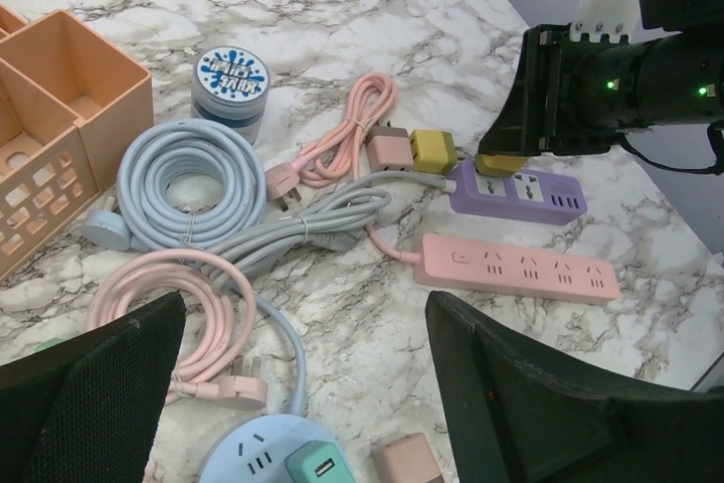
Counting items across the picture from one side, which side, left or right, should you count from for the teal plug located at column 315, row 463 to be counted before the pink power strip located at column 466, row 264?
left
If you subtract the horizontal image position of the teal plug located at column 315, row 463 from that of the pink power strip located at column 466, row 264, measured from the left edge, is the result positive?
yes
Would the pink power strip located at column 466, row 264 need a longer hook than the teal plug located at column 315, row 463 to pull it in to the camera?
yes
